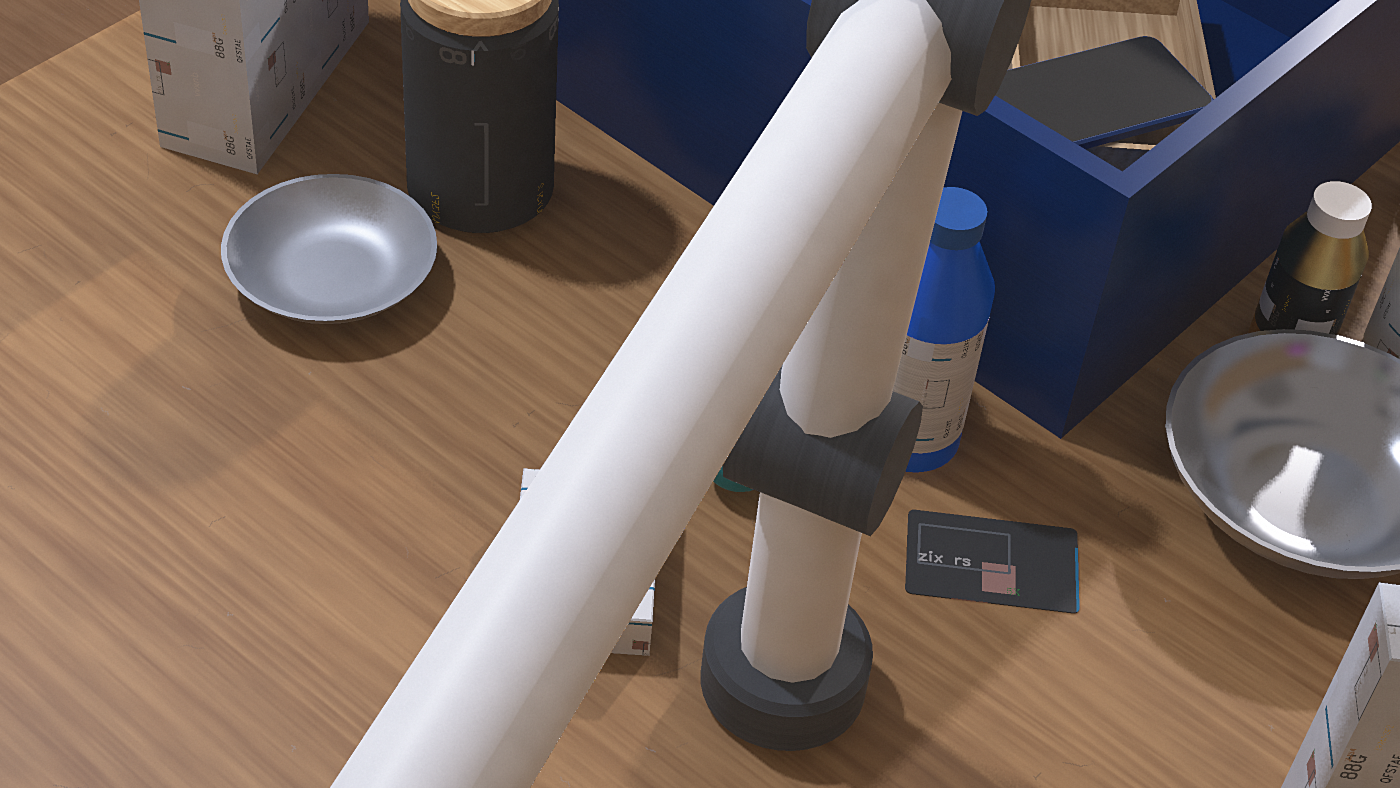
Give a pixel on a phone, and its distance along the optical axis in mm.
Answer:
(1106, 92), 1271 mm

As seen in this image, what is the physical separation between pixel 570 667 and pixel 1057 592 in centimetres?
53.1

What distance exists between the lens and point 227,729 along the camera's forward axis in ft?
3.271

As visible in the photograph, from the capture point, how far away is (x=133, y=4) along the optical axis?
2.400 metres

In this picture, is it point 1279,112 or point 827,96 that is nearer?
point 827,96

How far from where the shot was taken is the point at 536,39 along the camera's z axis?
1.142 meters

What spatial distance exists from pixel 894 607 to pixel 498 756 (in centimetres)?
51.7

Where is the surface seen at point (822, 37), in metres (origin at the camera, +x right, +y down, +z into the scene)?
(0.043, -0.126, 0.776)

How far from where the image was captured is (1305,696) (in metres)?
1.052

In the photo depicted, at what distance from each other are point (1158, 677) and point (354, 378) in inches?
17.19

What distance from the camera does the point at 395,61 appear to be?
1.329 m

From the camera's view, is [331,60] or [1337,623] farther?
[331,60]

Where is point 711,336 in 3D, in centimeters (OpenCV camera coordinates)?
(0.3, -1.7, 65.9)

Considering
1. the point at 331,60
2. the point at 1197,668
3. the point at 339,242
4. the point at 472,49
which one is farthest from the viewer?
the point at 331,60

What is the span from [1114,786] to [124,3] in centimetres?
172.4

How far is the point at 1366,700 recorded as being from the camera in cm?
88.3

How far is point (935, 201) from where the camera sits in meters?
0.822

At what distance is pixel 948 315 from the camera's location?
41.35 inches

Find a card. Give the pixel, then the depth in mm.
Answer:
(992, 561), 1094 mm
